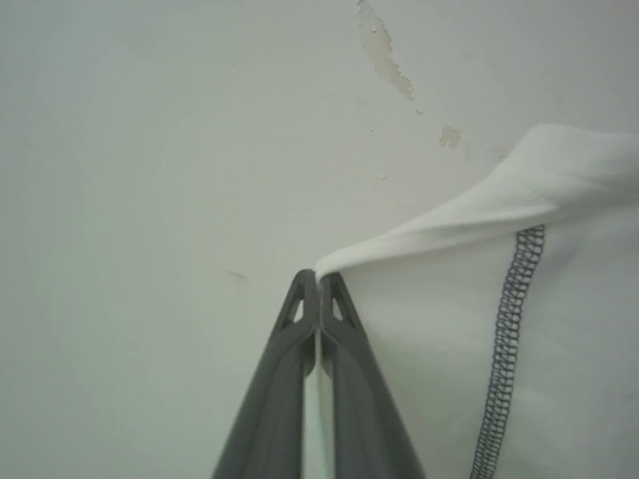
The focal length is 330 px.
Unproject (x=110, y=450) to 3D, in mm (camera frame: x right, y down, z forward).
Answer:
(-142, 144, 222)

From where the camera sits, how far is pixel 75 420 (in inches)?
8.45

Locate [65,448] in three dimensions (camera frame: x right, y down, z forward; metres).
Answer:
(-0.173, 0.142, 0.220)

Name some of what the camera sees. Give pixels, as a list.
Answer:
- white thin-fabric long-sleeved garment (603, 332)
- pale painted wall (102, 132)

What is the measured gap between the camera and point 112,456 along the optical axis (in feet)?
0.731

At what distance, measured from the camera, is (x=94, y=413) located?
0.215 metres

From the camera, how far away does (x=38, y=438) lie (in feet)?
0.710

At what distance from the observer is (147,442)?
0.222 meters

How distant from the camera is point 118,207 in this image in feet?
0.581

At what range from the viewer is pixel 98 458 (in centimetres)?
22.2

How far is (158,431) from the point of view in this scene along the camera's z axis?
0.220 metres
